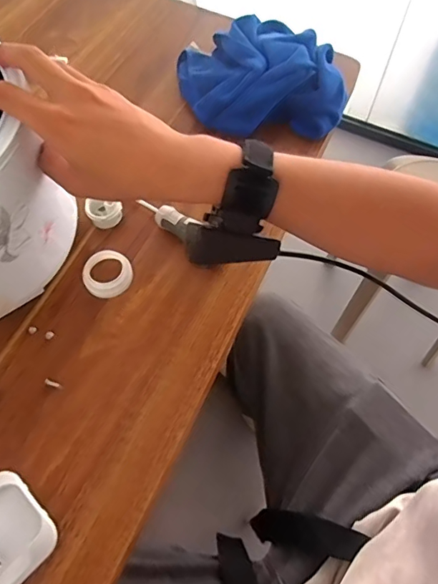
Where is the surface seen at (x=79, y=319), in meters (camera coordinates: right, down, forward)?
(-0.127, 0.023, 0.448)

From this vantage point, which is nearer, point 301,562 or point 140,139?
point 140,139

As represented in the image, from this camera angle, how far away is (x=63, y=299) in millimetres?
457

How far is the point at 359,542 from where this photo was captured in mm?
456

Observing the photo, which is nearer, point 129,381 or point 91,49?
point 129,381

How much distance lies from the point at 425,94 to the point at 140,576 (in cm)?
135.9

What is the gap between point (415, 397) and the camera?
1203 mm

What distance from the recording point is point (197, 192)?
0.318 metres

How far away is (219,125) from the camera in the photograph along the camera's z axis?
1.768 feet

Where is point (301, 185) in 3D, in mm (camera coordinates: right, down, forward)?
(58, -76, 323)

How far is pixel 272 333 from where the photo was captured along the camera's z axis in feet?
2.132

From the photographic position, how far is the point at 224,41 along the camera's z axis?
0.565 metres

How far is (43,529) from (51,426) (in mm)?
75

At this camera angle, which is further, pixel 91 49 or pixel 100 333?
pixel 91 49

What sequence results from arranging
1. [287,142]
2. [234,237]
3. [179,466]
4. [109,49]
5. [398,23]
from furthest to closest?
[398,23], [179,466], [109,49], [287,142], [234,237]

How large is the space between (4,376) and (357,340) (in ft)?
3.108

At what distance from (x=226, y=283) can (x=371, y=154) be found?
1.221 meters

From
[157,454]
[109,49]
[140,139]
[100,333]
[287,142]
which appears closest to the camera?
[140,139]

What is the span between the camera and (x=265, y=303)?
0.684 meters

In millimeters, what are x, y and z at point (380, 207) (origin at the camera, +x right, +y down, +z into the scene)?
(116, -61, 327)

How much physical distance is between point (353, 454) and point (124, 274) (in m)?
0.321

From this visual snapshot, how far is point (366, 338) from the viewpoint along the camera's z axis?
3.925ft

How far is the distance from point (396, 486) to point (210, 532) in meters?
0.593
